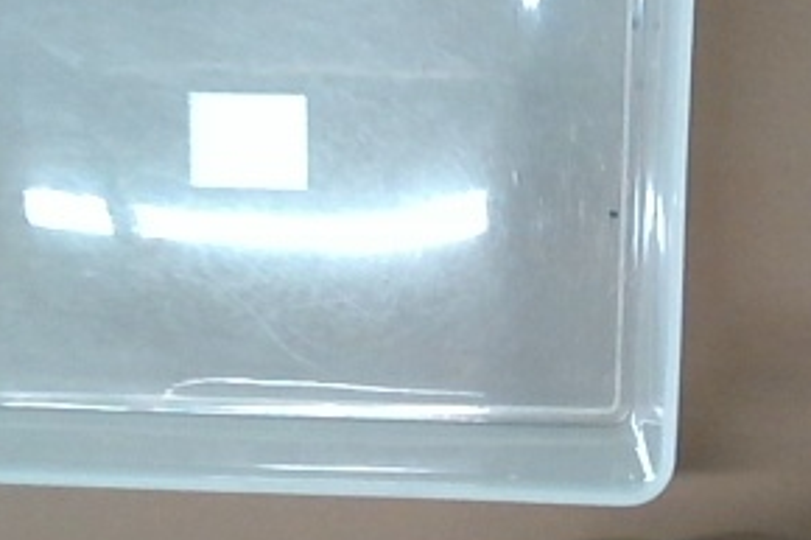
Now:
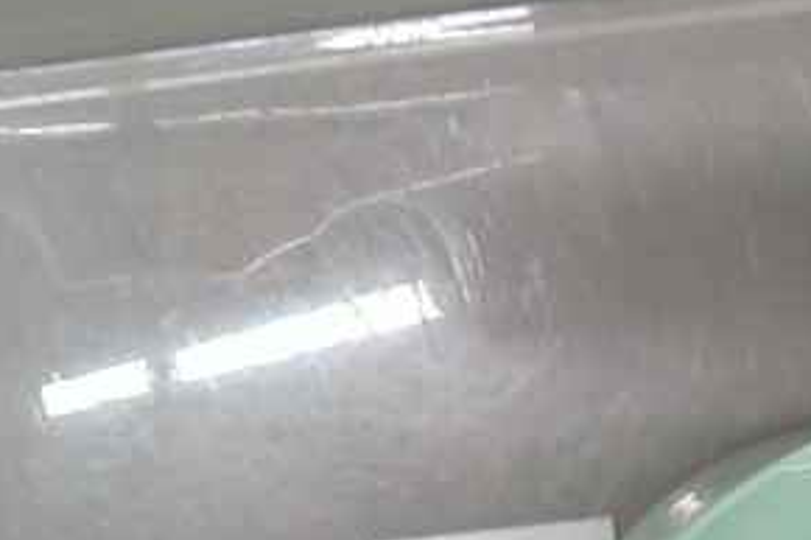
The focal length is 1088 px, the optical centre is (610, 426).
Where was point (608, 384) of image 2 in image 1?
[306, 26]
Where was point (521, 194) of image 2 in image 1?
out of view
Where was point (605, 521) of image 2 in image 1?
[298, 94]
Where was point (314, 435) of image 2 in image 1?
[163, 30]
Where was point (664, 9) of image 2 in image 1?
out of view
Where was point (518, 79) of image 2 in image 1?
out of view
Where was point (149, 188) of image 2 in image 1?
out of view
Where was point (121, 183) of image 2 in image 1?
out of view
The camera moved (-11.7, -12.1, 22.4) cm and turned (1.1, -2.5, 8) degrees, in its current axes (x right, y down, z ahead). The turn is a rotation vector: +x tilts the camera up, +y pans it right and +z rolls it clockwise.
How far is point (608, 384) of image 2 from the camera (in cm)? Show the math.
Match in image 1: (306, 26)
Lens distortion: small
Without the rotation = (306, 26) rotated by (-1.1, 2.5, -8) degrees = (308, 96)
Shift in x = 308 - 608 = -300 px
Pixels from centre = 308 - 610 = -302 px
Depth = (focal length × move right - pixels from centre × move ahead) / shift = (1088 × (-11.7) - (-302) × 22.4) / (-300) = (-12729.6 - (-6764.8)) / (-300) = -5964.8 / (-300) = 19.9 cm
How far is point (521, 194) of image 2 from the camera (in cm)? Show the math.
Match in image 1: out of view, so can't triangulate
Estimated depth ≈ 19.3 cm
